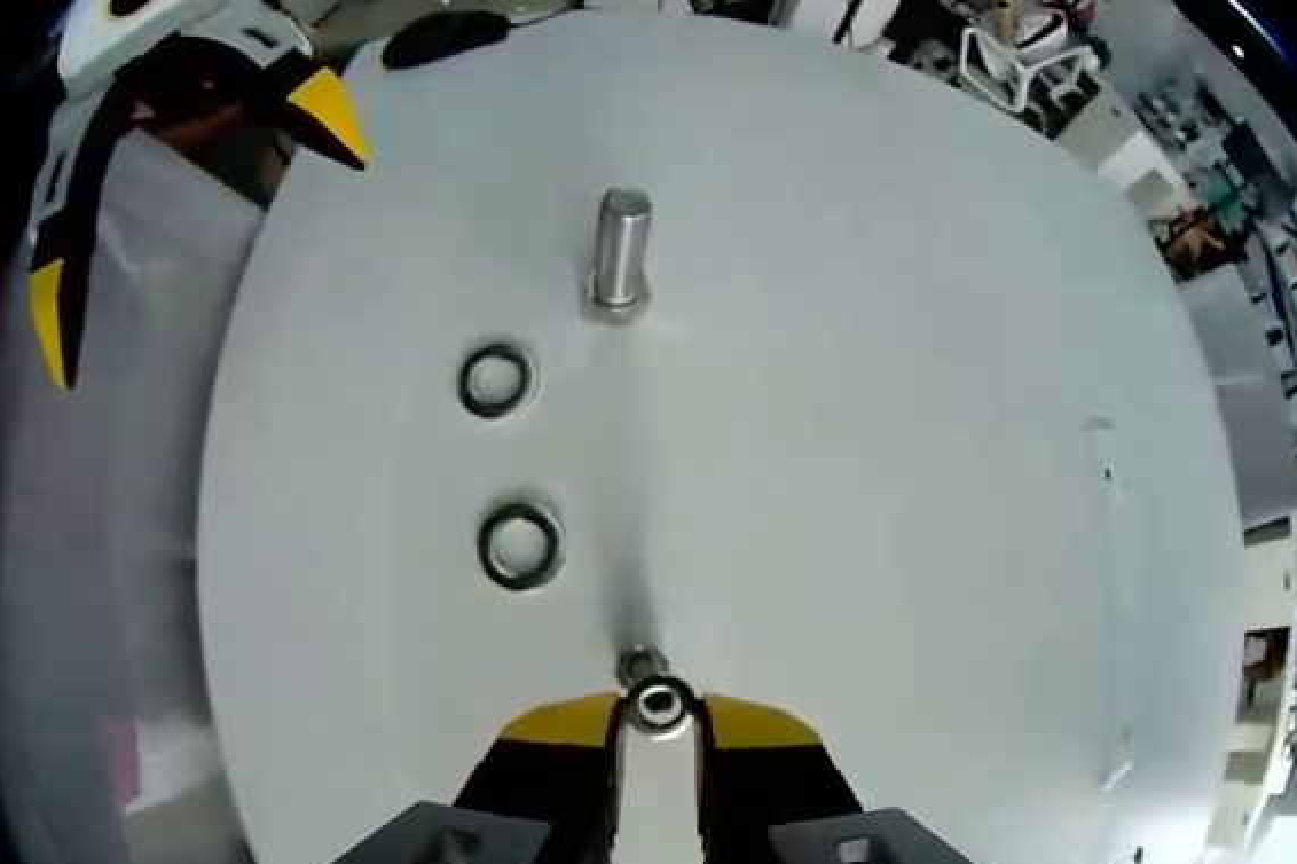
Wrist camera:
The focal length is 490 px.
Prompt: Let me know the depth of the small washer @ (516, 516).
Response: 18.8cm

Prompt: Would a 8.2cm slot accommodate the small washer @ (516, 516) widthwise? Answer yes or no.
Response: yes

